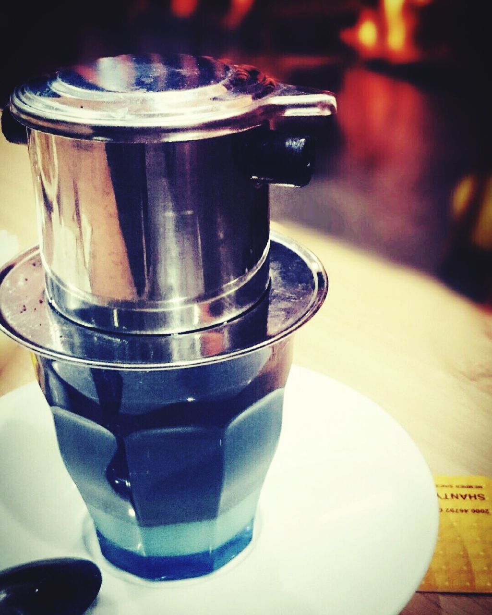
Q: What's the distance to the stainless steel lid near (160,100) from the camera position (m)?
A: The camera is 0.25 metres from the stainless steel lid near (160,100).
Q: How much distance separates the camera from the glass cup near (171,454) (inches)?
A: About 12 inches.
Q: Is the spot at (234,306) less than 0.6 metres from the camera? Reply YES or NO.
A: YES
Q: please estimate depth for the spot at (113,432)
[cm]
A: Its depth is about 29 centimetres.
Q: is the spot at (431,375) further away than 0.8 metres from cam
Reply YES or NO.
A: NO
